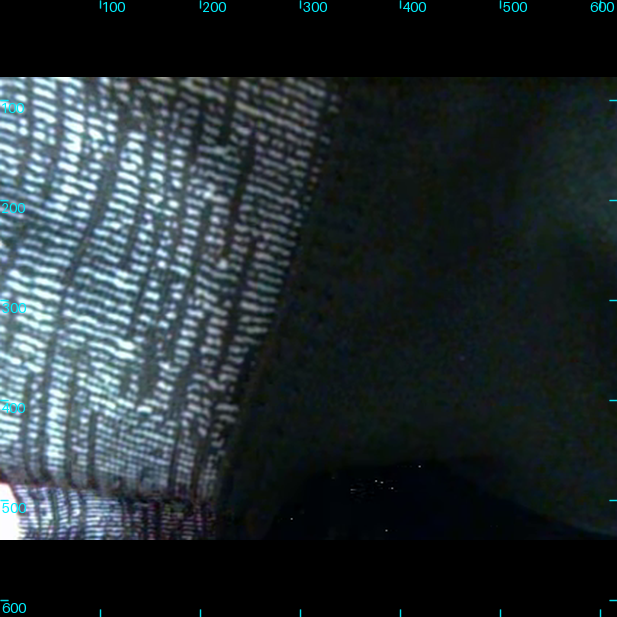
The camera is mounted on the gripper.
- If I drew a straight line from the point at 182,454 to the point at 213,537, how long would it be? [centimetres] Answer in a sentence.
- The distance of the point at 182,454 from the point at 213,537 is about 1.8 cm.
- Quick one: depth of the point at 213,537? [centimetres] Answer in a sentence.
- In camera coordinates, the point at 213,537 has a depth of 8.8 cm.
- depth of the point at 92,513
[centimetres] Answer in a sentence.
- The distance from the camera to the point at 92,513 is 8.6 cm.
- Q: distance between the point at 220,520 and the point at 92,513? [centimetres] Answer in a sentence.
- The segment joining the point at 220,520 and the point at 92,513 has a length of 2.3 cm.
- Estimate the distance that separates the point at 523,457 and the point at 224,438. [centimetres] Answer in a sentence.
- From the point at 523,457 to the point at 224,438 it is 6.3 cm.
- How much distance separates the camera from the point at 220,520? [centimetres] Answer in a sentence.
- The depth of the point at 220,520 is 8.2 cm.
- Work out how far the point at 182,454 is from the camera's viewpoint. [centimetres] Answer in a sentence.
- The camera is separated from the point at 182,454 by 8.3 cm.
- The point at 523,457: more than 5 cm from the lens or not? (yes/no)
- Yes
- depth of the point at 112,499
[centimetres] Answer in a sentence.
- In camera coordinates, the point at 112,499 has a depth of 8.6 cm.
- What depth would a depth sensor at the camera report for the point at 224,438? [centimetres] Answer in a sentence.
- Seen from the camera, the point at 224,438 lies at a depth of 8.2 cm.
